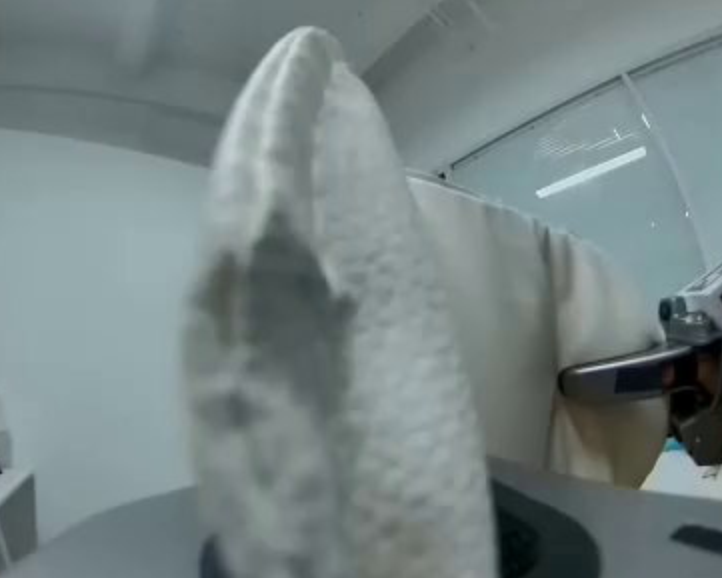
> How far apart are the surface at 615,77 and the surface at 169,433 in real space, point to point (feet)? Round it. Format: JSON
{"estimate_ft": 10}
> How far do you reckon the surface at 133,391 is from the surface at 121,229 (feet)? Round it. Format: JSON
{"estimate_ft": 3}
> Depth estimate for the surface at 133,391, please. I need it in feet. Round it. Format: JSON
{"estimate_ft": 5}
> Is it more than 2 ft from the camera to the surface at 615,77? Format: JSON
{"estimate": true}
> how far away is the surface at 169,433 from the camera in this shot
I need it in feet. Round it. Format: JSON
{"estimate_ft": 5}
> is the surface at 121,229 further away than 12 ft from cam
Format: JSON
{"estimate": false}
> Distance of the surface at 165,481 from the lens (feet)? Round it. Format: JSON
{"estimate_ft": 4}
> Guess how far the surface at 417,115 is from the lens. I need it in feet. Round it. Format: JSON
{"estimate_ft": 7}
